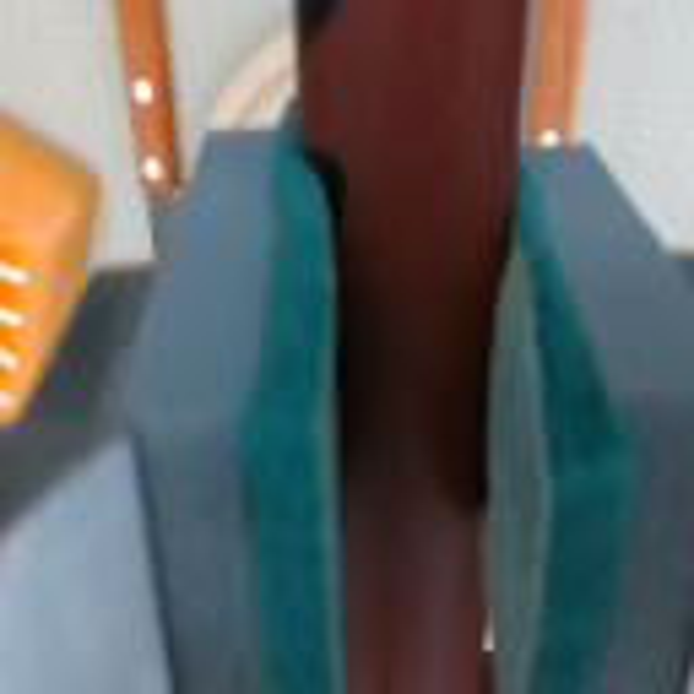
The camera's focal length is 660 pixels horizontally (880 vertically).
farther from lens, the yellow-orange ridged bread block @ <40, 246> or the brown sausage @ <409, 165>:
yellow-orange ridged bread block
